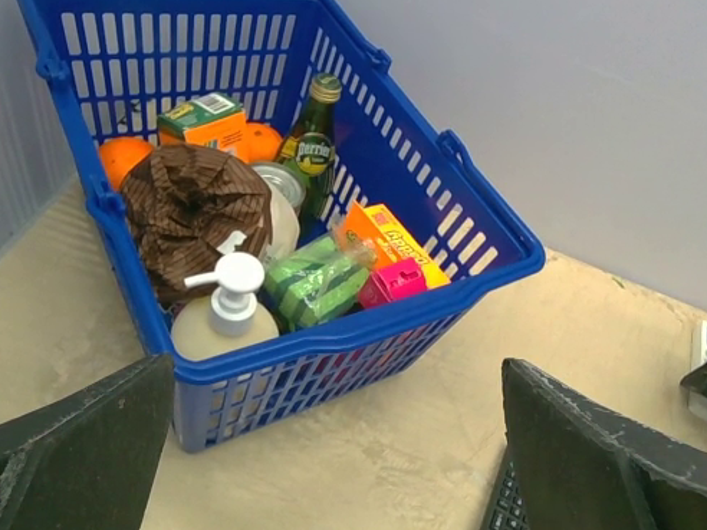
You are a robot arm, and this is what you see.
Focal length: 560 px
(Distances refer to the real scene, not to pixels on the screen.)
Query: Please estimate how far the point at x=490, y=464 lies from the point at x=381, y=527. Reply in plain English.
Result: It's about 128 mm.
Query: Given 420 mm, is the point at x=245, y=88 nearer the camera than that?
Result: Nope.
Query: Check if the point at x=605, y=167 is closer to camera than the point at x=336, y=457.
Result: Nope.
